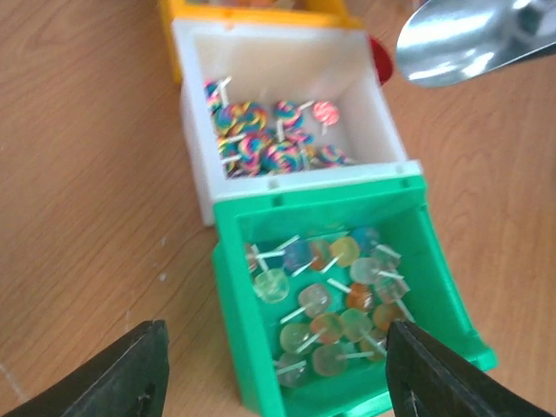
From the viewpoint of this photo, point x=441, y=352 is seven centimetres away.
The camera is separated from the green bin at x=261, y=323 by eighteen centimetres.
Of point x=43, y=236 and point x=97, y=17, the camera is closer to point x=43, y=236.
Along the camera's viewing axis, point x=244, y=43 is twenty-five centimetres out.
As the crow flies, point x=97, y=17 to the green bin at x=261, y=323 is twenty-eight centimetres.
